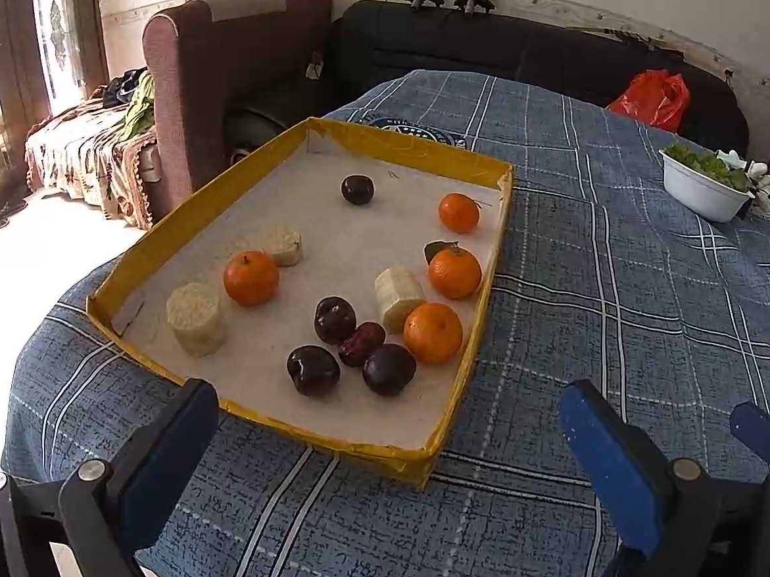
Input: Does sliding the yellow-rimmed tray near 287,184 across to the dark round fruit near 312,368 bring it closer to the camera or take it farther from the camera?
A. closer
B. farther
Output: A. closer
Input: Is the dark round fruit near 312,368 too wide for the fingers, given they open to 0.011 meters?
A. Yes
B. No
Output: A. Yes
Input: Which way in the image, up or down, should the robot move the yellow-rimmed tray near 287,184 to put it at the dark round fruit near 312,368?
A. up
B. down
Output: B. down
